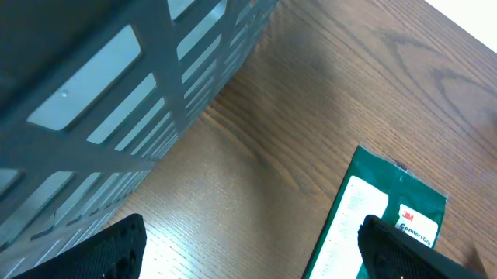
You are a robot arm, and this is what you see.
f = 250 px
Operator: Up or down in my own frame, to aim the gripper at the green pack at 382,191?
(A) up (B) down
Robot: B
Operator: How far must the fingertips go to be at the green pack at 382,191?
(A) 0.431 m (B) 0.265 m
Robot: B
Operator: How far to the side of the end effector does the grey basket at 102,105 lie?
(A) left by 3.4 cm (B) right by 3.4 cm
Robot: A
